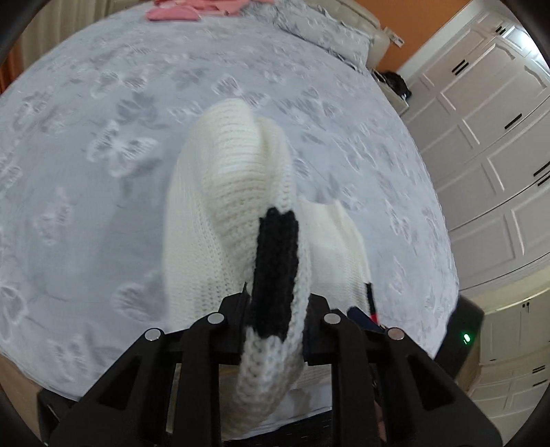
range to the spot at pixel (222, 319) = 7.4 cm
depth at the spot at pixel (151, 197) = 23.3 cm
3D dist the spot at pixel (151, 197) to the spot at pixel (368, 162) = 50.7 cm
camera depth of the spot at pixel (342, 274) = 28.2 cm
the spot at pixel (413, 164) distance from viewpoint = 70.7 cm
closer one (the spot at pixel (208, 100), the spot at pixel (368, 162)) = the spot at pixel (208, 100)
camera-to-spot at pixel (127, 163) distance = 23.6 cm
